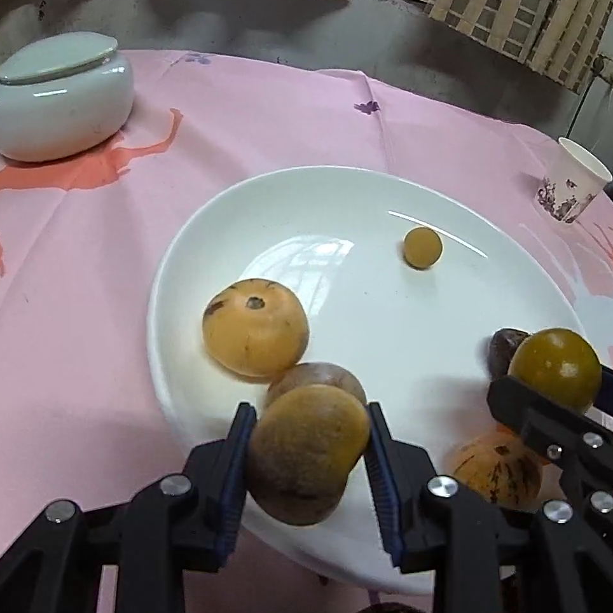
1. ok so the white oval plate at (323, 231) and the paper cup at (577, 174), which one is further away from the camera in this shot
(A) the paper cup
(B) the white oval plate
(A)
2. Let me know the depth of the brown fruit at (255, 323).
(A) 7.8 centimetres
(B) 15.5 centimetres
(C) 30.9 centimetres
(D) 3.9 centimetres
(B)
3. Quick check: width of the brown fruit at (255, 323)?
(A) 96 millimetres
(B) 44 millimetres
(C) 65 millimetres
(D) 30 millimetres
(B)
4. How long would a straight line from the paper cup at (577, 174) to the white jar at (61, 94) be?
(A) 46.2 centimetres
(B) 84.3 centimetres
(A)
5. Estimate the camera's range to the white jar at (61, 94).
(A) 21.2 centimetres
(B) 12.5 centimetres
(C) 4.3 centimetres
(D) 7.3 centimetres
(A)
